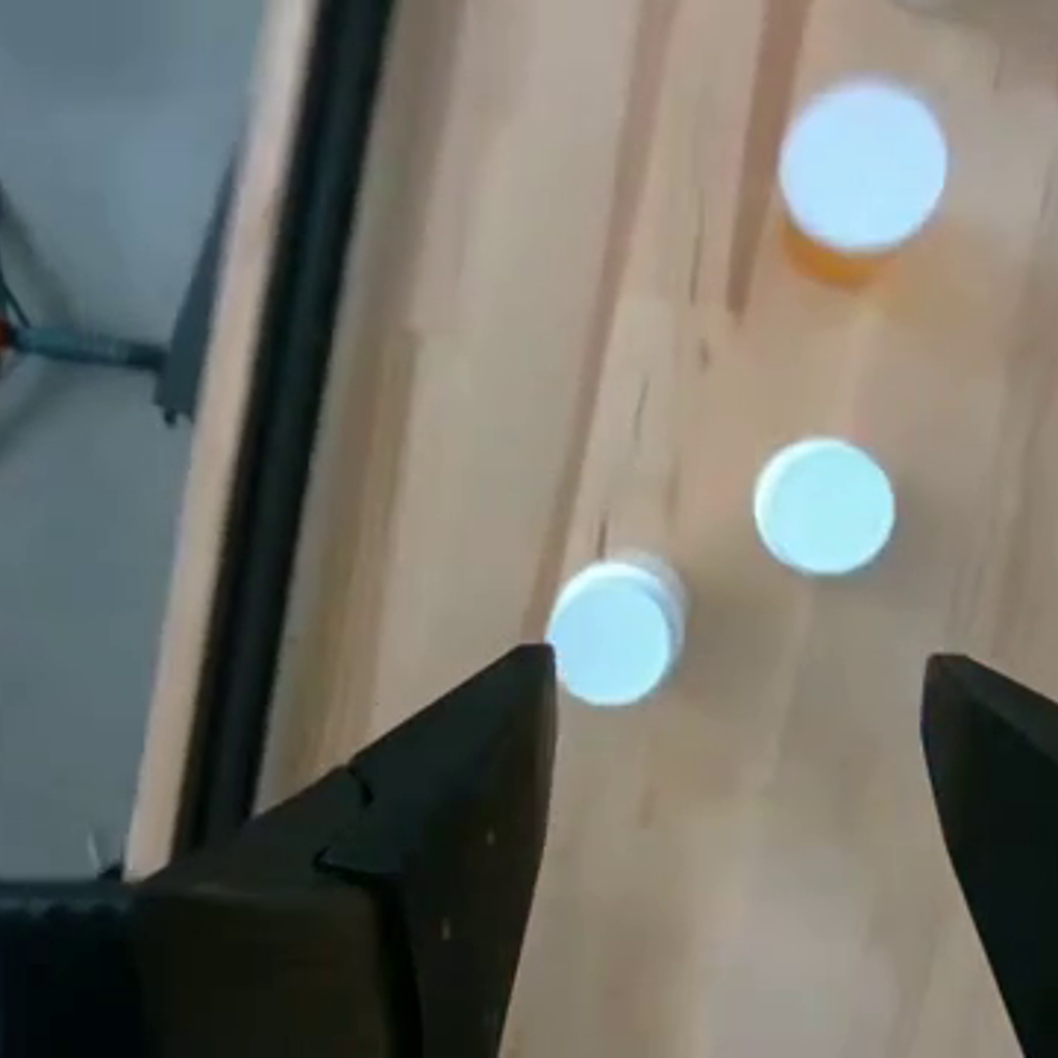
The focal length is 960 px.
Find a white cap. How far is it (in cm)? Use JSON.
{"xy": [868, 145], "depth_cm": 25.5}
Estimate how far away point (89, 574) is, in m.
1.231
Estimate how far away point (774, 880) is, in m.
0.337
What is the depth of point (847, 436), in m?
0.325
